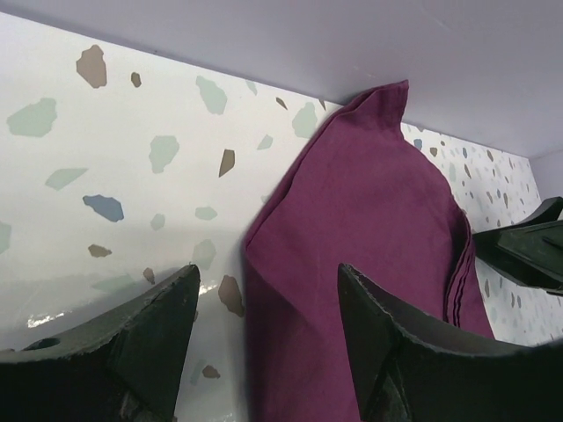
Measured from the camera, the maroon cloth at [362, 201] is 9.5 inches away.
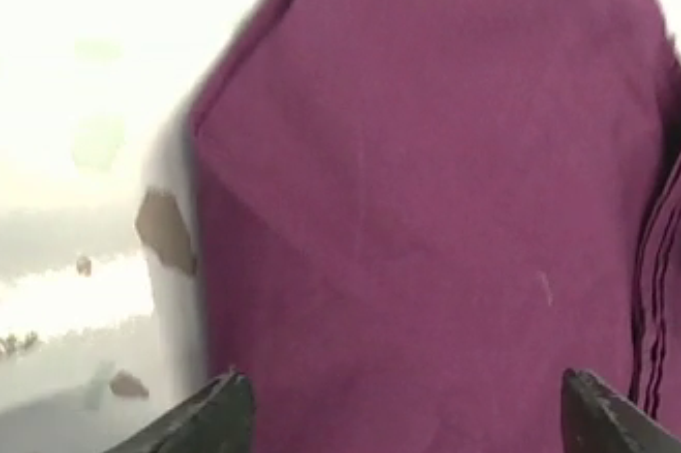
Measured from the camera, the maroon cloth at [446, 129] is 9.6 inches away.
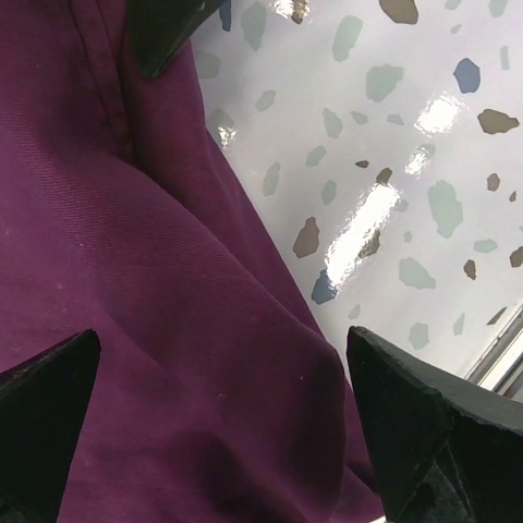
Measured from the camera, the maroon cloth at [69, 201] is 5.1 inches away.
